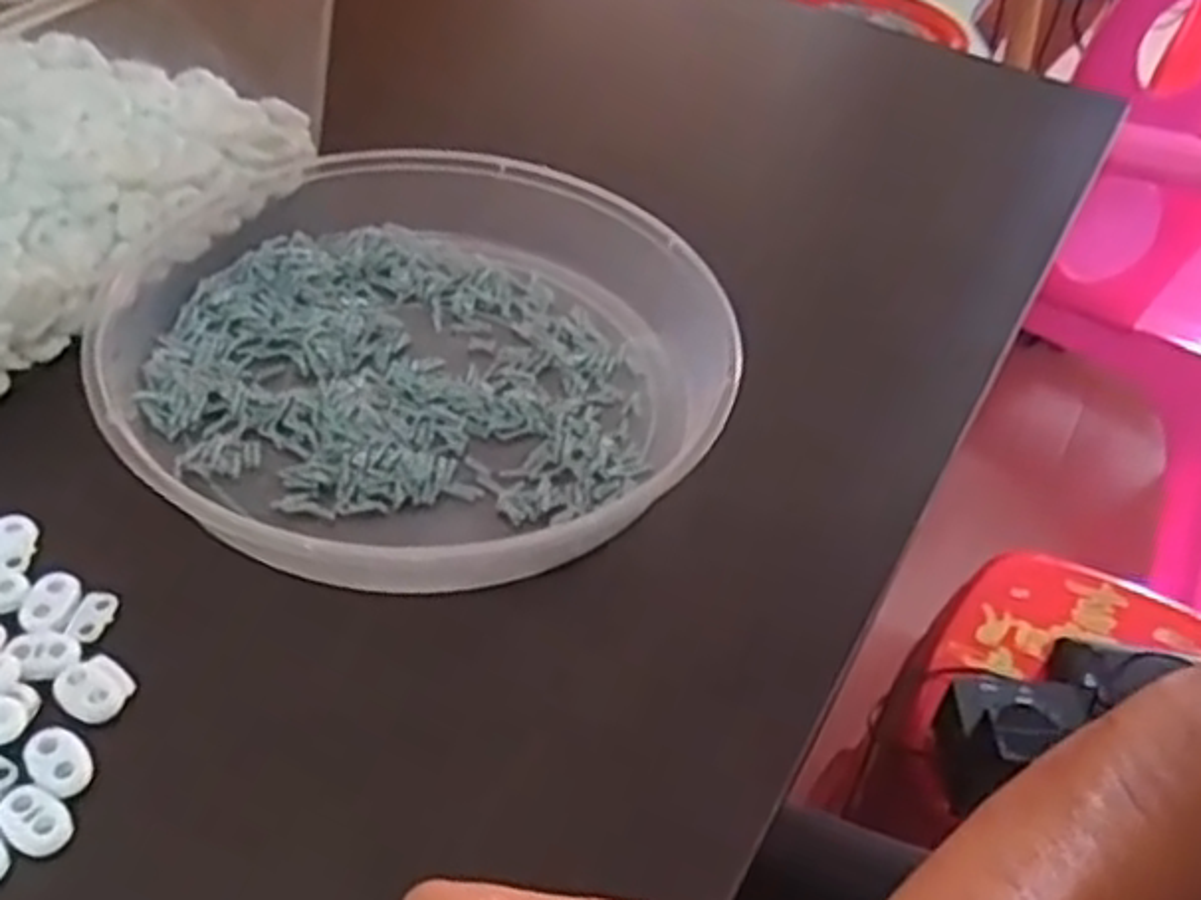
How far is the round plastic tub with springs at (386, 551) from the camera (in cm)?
46.7
